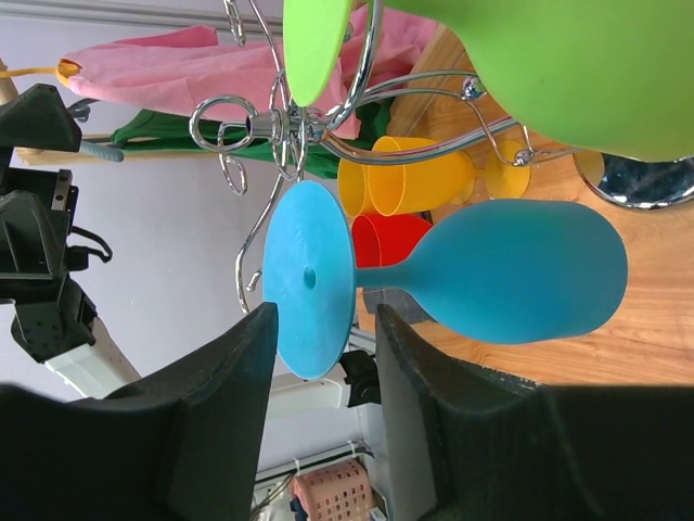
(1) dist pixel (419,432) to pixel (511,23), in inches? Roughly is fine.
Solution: 5 inches
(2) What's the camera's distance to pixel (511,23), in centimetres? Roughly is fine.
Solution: 14 centimetres
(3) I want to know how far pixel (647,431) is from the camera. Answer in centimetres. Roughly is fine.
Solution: 3 centimetres
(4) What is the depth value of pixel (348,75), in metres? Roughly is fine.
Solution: 0.55 metres
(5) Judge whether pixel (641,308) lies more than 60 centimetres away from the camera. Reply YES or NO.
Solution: NO
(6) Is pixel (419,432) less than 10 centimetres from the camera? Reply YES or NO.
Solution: YES
